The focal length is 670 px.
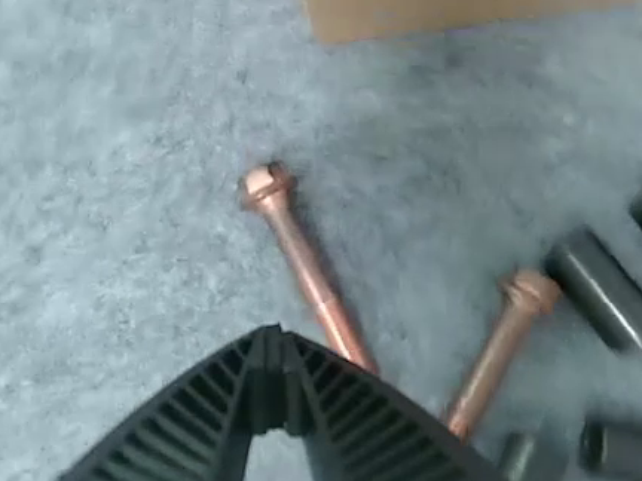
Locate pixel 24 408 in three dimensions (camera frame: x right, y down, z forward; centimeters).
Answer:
(-9.2, 5.3, 21.1)

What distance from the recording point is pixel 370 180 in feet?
0.712

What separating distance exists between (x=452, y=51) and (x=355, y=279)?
0.082 metres

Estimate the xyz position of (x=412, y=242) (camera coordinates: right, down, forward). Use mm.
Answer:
(29, 1, 214)

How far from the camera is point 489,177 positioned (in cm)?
21.6

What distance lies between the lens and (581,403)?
20.8 cm

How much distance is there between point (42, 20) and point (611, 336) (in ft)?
0.682

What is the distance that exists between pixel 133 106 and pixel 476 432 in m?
0.152

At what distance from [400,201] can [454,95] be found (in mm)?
39

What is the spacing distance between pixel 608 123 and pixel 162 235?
0.488ft

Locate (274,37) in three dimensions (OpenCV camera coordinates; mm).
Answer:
(-16, -68, 223)

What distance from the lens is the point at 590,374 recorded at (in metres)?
0.209

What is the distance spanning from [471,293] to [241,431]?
12.0 cm

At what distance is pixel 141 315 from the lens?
213 mm

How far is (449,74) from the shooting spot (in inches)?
8.68

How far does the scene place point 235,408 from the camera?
0.346ft

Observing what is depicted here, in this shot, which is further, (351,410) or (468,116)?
(468,116)

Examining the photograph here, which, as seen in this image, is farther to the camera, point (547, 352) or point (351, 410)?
point (547, 352)

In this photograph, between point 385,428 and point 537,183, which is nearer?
point 385,428

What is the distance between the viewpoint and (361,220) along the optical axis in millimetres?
216

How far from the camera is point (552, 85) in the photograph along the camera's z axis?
0.719 feet
